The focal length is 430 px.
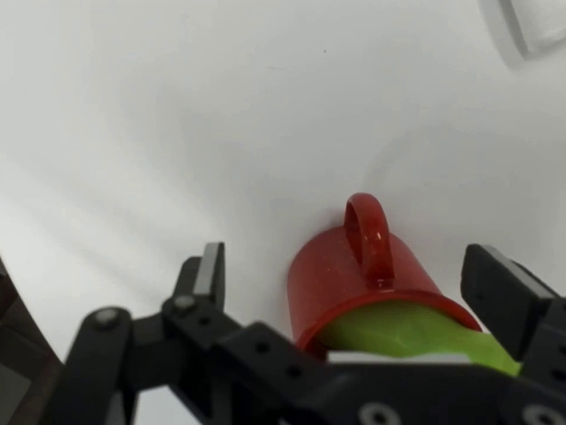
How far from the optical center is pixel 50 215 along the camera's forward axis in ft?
0.824

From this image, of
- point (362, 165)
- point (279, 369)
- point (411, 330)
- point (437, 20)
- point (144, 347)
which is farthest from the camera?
point (362, 165)

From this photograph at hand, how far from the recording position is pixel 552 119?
0.242 m

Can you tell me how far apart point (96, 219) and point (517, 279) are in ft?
0.716

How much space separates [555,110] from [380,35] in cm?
10.5

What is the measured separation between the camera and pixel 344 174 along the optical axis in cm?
25.0

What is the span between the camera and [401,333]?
0.179 m

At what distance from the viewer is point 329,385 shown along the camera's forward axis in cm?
8.0

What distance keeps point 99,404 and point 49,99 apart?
19.8 centimetres

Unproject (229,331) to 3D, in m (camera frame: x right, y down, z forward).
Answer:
(-0.013, 0.028, 0.101)

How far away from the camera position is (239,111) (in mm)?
233

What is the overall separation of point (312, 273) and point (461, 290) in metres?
0.081

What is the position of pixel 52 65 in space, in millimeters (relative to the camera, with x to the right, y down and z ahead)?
(-120, -76, 219)

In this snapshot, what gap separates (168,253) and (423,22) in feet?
0.624

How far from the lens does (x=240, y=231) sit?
26.1 centimetres

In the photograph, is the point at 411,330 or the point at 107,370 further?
the point at 411,330

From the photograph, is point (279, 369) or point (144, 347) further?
point (144, 347)

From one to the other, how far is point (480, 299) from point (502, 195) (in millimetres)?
129

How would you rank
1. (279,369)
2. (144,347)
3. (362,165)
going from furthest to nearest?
1. (362,165)
2. (144,347)
3. (279,369)

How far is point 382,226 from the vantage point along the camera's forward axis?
19.8 centimetres

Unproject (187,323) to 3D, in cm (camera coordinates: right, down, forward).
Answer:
(-2.4, 2.7, 10.5)

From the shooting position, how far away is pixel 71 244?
10.20 inches

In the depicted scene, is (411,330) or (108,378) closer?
(108,378)
